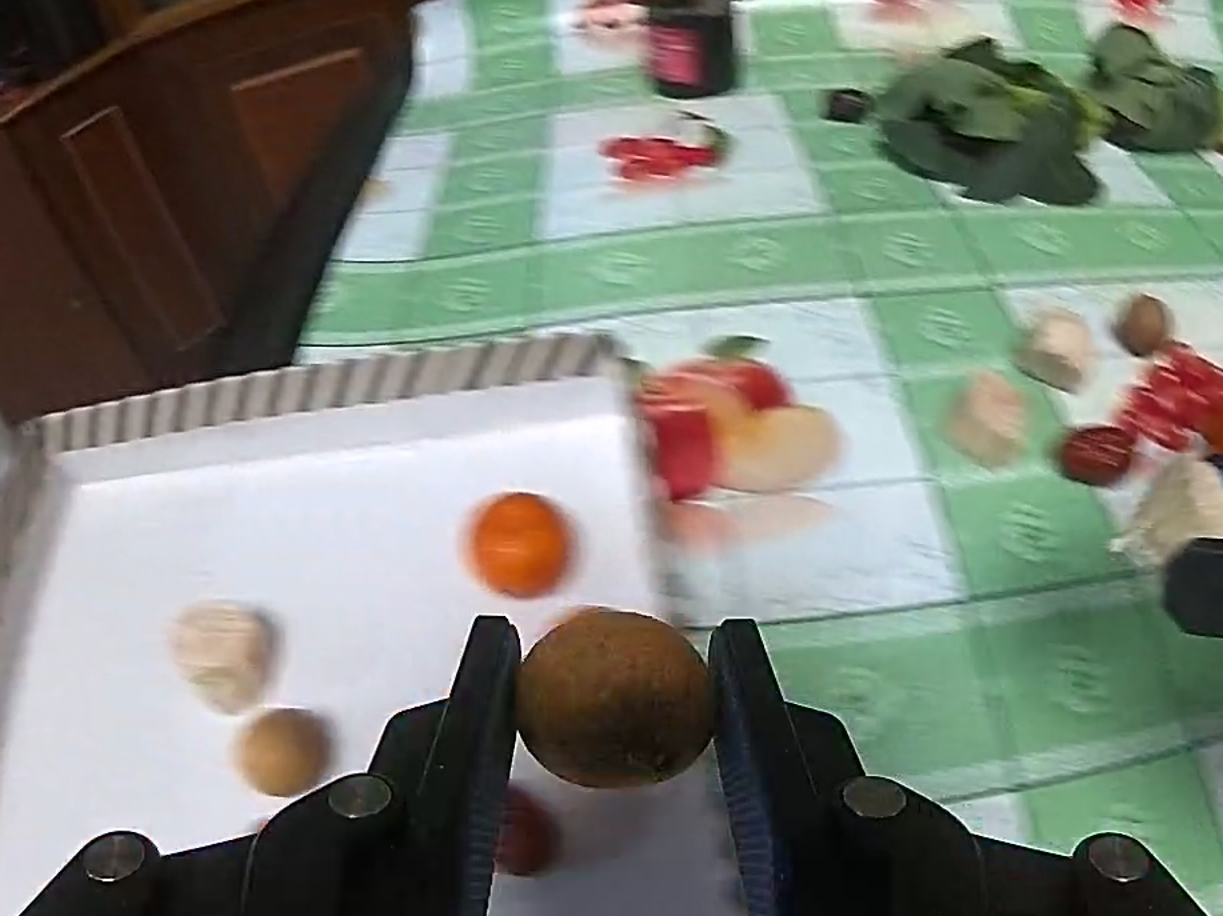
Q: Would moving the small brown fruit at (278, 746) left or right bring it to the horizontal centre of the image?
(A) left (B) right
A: (B)
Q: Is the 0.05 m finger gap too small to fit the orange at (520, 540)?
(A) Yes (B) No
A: (B)
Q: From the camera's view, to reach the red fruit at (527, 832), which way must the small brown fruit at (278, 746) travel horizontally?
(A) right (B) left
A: (A)
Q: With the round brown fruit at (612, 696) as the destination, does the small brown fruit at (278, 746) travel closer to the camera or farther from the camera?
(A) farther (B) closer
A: (B)
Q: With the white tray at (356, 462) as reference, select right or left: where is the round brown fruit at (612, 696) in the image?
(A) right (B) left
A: (A)
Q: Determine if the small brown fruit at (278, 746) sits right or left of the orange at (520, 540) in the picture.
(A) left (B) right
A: (A)
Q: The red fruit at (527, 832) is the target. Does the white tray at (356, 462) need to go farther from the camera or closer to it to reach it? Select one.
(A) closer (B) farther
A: (A)
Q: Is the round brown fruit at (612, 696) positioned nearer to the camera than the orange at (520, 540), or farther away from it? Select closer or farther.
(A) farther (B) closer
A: (B)
